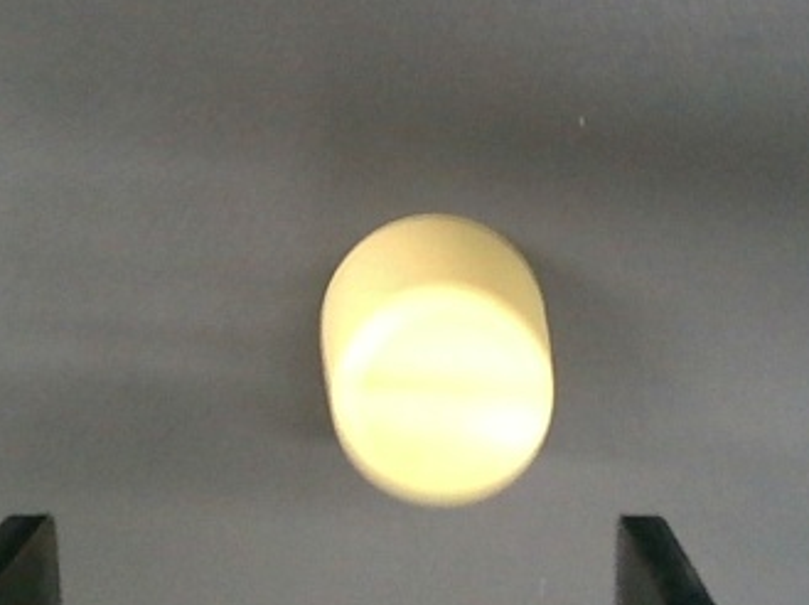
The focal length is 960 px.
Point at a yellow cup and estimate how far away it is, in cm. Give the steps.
Pixel: (431, 323)
Edge pixels: (325, 376), (549, 344)
Span in pixels = sqrt((549 - 325)^2 + (376 - 344)^2) = 226 px
Real span ≈ 5.8 cm
Depth = focal length * real span / span in pixels = 960 * 5.8 / 226 = 24.6 cm
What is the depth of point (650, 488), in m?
0.330
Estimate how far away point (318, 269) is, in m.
0.324
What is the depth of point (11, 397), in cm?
32.9
